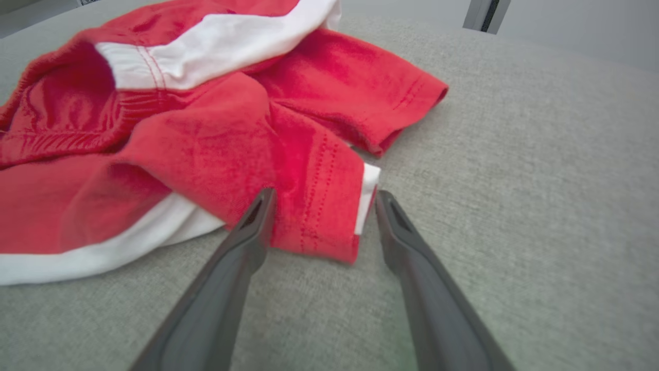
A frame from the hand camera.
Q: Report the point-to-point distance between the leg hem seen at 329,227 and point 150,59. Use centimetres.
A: Roughly 10.4 cm.
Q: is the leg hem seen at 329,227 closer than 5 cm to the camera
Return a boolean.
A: false
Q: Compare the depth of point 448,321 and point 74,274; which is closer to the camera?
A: Looks like point 448,321.
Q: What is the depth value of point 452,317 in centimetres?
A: Estimated at 5.9 cm.
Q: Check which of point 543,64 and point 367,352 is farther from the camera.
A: point 543,64
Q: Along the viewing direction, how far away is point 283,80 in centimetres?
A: Depth: 14.5 cm.
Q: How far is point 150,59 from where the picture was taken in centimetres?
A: 10.5 cm.
